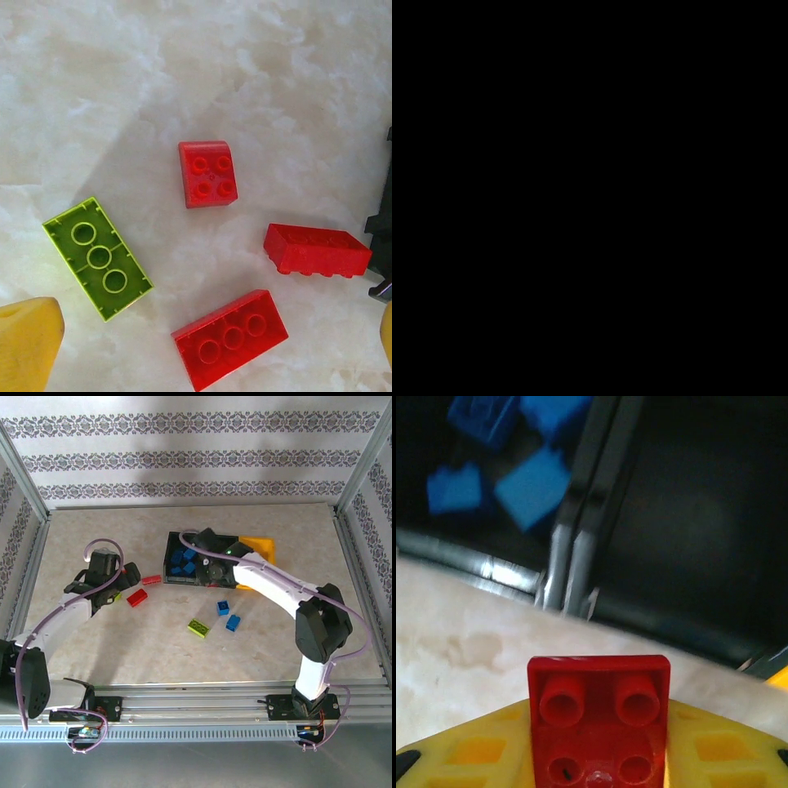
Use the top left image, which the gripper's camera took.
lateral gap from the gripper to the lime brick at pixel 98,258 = left by 7.1 cm
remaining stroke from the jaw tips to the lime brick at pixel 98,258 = 8.0 cm
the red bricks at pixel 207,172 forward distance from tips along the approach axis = 12.8 cm
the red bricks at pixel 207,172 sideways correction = left by 0.9 cm
